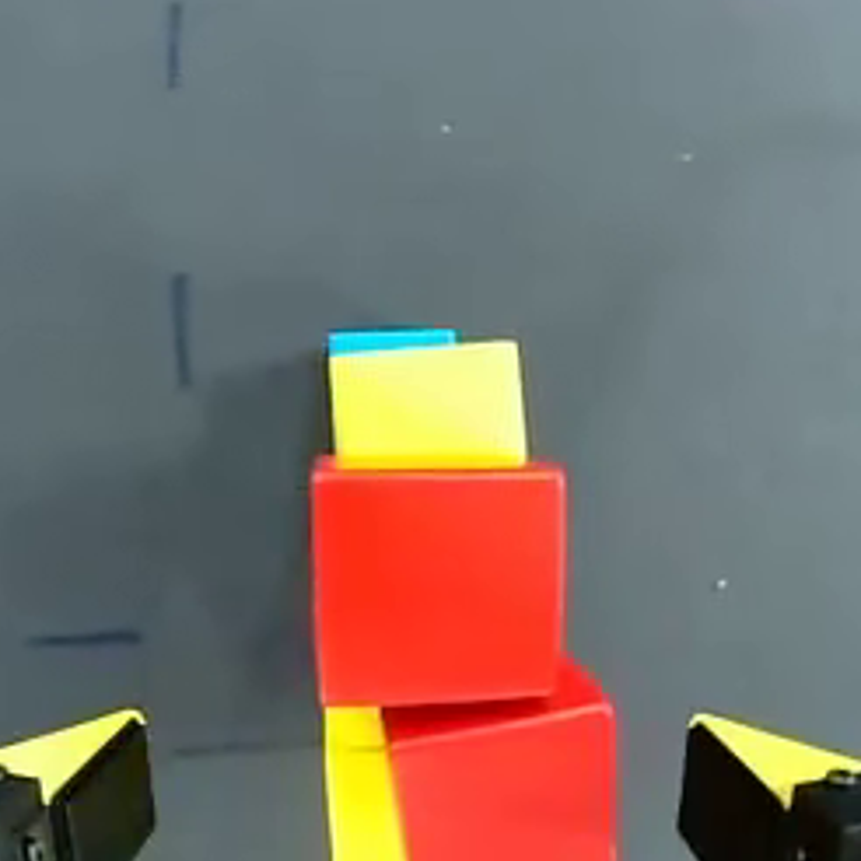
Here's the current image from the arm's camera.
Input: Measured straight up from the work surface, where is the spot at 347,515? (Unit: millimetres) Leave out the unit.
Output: 117
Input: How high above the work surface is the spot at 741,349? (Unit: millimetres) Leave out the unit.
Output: 0
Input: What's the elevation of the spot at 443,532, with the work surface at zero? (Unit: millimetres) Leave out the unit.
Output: 117
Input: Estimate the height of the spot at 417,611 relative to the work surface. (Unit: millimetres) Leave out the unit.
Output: 118
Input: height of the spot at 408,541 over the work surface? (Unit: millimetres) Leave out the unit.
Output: 117
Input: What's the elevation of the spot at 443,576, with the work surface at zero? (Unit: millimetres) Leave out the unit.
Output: 117
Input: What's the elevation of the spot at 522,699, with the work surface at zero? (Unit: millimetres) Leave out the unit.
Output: 115
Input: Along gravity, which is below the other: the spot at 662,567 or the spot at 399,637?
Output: spot at 662,567
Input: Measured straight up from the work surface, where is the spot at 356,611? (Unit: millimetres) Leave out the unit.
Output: 118
